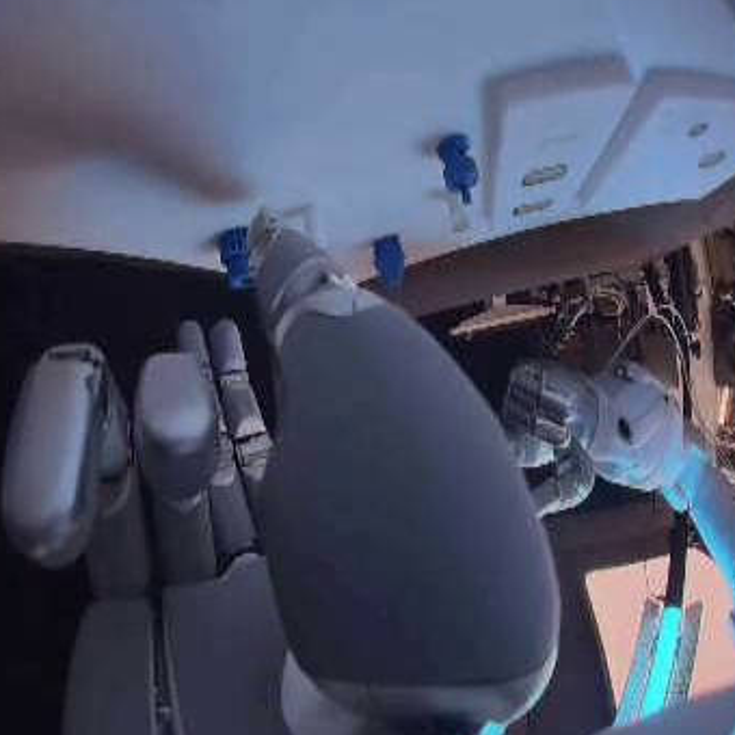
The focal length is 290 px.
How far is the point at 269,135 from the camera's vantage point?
0.080 metres

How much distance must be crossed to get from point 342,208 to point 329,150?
4.6 centimetres

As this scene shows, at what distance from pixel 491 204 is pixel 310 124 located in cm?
12.0

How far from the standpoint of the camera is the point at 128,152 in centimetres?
5.9

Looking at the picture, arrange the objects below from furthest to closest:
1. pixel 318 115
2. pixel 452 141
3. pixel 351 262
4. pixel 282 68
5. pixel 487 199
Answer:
1. pixel 351 262
2. pixel 487 199
3. pixel 452 141
4. pixel 318 115
5. pixel 282 68

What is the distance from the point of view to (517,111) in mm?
80

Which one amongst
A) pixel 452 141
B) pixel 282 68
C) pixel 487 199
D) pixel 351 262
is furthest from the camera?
pixel 351 262

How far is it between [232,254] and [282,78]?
82 millimetres

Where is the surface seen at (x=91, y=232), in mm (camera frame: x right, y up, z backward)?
(-114, 49, -82)

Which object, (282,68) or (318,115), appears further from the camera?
(318,115)

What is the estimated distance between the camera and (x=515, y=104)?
0.078 metres

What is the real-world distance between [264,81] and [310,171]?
0.152 ft

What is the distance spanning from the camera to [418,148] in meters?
0.106

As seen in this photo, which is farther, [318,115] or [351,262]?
[351,262]

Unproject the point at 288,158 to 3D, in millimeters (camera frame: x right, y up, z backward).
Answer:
(-27, 62, -94)

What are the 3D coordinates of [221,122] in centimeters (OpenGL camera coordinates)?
(-4.0, 5.9, -6.7)

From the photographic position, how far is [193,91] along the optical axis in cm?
5.3

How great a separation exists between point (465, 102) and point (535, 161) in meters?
0.049

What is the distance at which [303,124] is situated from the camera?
80 mm

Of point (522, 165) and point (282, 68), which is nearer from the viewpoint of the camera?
point (282, 68)

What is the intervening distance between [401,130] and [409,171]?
0.029m

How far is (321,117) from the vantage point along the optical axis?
80 millimetres

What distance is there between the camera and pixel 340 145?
96 millimetres
